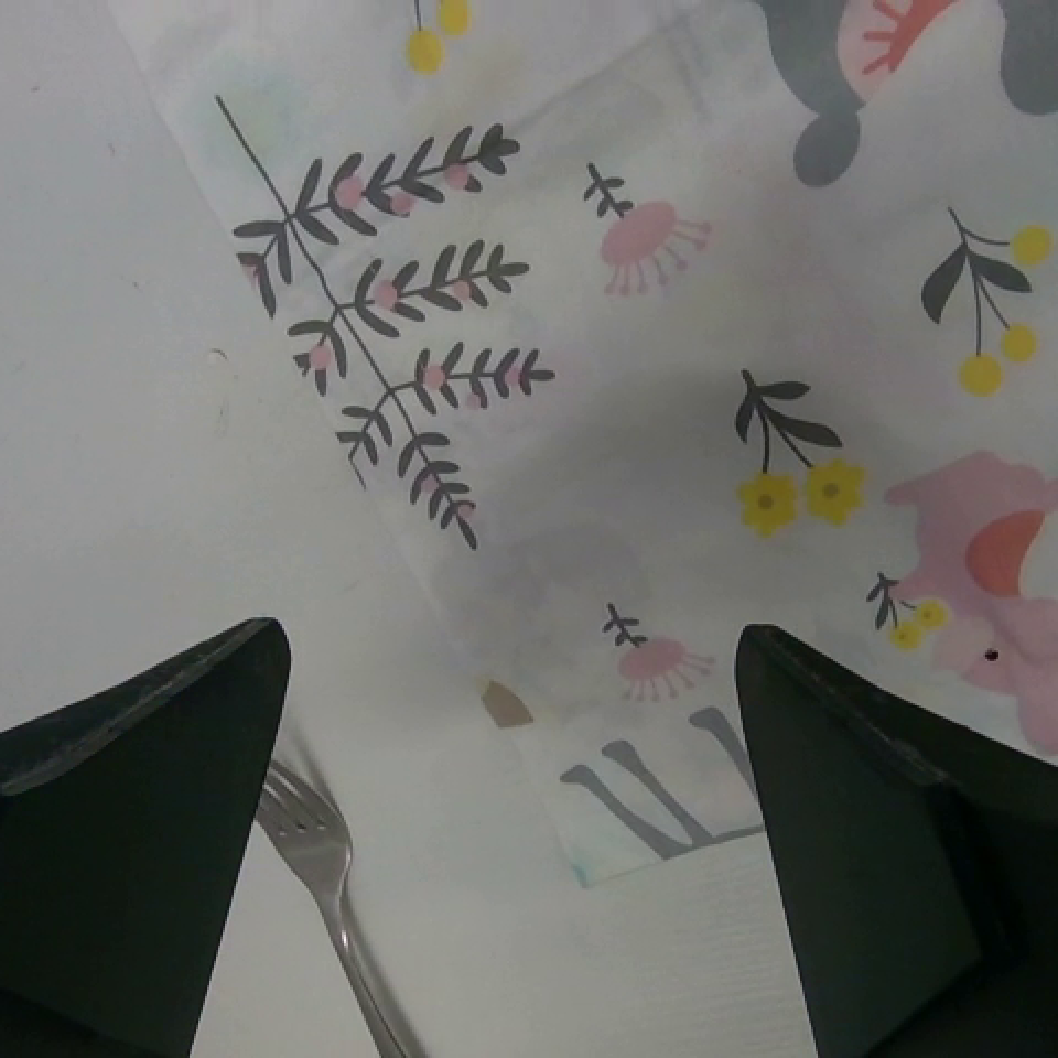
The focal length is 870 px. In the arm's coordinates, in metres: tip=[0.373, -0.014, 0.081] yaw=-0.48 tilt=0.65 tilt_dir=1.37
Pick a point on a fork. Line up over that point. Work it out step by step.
Fork: at (303, 821)
Where the gripper would land: (575, 547)
Error right in the image ~ -0.083 m
Error up in the image ~ -0.091 m
Image right, in the arm's axes = (cos(yaw), sin(yaw)) = (cos(-0.48), sin(-0.48)) = (0.887, -0.462)
Image up, in the arm's axes = (-sin(yaw), cos(yaw)) = (0.462, 0.887)
Move = error right * image right + error up * image up = -0.083 * (0.887, -0.462) + (-0.091) * (0.462, 0.887) = (-0.116, -0.042) m
New position = tip + move = (0.373, -0.014) + (-0.116, -0.042) = (0.257, -0.056) m
Length of the move = sqrt((-0.116)**2 + (-0.042)**2) = 0.123 m
Already lined up (within 0.02 m)? 0.123 >= 0.02, so no
